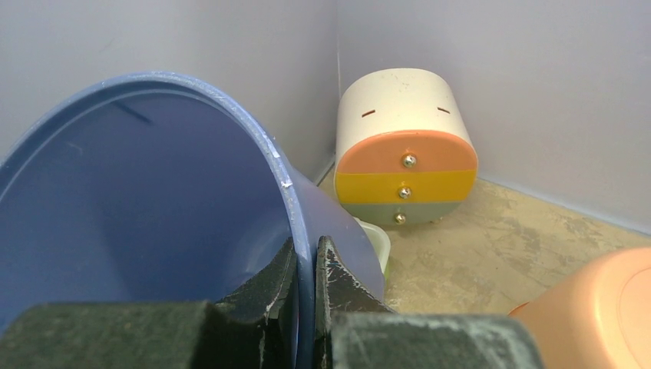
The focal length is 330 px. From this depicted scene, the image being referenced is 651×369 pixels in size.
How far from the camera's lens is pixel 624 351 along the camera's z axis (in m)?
0.28

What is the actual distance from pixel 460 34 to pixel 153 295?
57.9cm

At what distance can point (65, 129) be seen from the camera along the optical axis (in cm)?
21.2

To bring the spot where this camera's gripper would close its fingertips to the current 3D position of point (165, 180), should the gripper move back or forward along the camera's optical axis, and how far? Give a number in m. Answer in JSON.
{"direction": "forward", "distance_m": 0.097}

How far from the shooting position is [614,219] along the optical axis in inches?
24.65

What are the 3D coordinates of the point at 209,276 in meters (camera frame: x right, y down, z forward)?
(-0.102, 0.074, 0.277)

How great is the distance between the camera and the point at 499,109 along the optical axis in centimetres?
60.6

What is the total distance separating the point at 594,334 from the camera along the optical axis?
0.30m

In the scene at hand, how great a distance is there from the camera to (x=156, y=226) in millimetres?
262

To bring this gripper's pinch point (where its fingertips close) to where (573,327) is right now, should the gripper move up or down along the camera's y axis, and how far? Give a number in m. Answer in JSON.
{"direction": "down", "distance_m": 0.111}

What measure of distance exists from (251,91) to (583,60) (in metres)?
0.50

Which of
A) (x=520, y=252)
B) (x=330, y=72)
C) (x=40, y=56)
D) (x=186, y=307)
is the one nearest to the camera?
(x=186, y=307)

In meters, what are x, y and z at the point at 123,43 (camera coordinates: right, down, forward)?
(-0.208, -0.146, 0.330)

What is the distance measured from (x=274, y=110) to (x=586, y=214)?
633 millimetres

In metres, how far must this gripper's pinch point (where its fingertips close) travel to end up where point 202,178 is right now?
0.13

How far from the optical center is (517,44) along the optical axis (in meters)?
0.52

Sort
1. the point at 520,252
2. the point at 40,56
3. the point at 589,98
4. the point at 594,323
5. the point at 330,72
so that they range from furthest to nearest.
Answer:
1. the point at 330,72
2. the point at 520,252
3. the point at 589,98
4. the point at 594,323
5. the point at 40,56

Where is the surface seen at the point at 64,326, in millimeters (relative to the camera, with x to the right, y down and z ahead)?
(-26, 14, 33)

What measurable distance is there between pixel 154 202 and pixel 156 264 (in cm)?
5.3

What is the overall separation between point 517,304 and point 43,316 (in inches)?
25.53

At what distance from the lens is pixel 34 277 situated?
0.23 metres

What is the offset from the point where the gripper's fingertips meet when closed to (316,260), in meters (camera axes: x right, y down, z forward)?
(0.002, 0.004, -0.023)

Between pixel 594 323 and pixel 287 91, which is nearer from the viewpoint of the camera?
pixel 594 323

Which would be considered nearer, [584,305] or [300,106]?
[584,305]

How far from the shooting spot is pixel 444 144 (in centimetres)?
47.4

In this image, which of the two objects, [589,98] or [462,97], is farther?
[462,97]

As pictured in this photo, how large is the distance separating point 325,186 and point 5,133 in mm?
555
